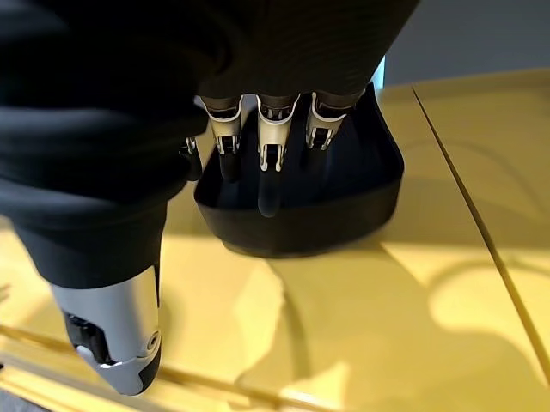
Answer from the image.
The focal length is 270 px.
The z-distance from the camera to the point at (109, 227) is 2.2 in.
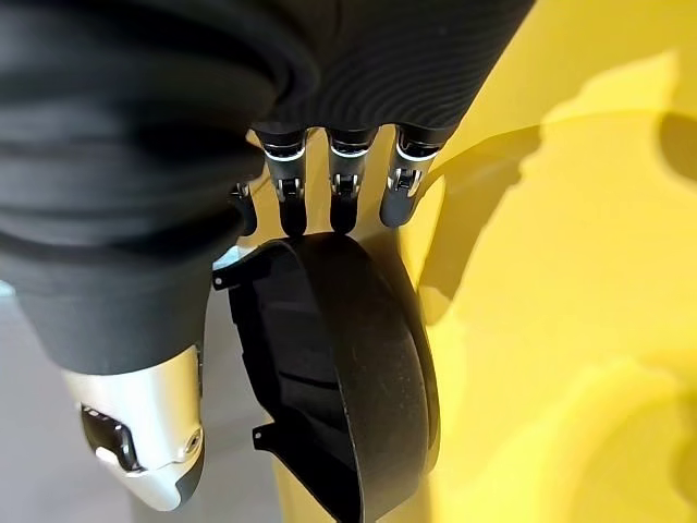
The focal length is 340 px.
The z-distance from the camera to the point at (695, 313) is 2.9 in.
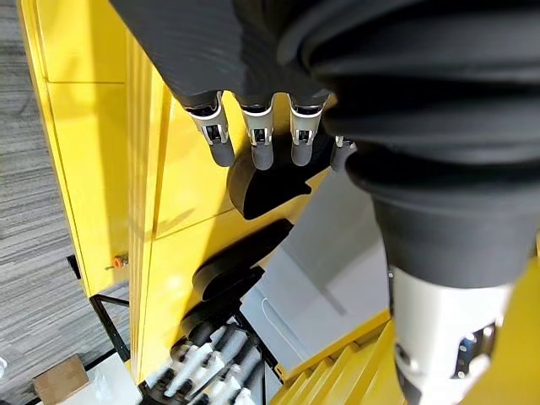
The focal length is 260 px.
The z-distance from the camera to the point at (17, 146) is 27.6 in.
